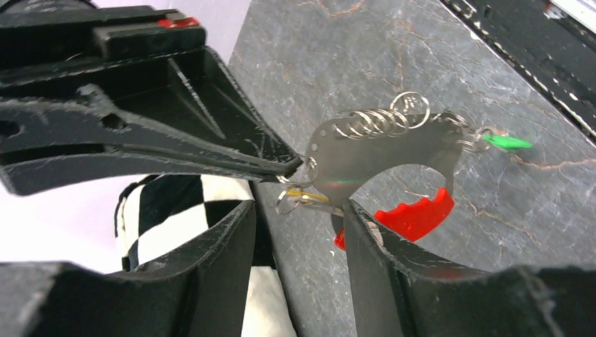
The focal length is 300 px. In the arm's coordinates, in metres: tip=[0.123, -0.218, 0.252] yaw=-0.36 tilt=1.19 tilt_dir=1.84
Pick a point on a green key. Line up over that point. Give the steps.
Green key: at (507, 143)
Going straight down, the gripper lands at: (336, 202)
Error right in the picture ≈ 0.001 m
Error up in the picture ≈ 0.035 m
Picture right, in the arm's axes = (cos(yaw), sin(yaw)) = (cos(-0.36), sin(-0.36)) = (0.936, -0.352)
Picture up, in the arm's axes = (-sin(yaw), cos(yaw)) = (0.352, 0.936)
Move = error right × picture right + error up × picture up = 0.001 × (0.936, -0.352) + 0.035 × (0.352, 0.936) = (0.013, 0.032) m
Goal = tip + move = (0.123, -0.218) + (0.013, 0.032) = (0.136, -0.186) m
Distance to move = √(0.013² + 0.032²) = 0.035 m
Lined up before moving (within 0.02 m)? 0.035 ≥ 0.02, so no
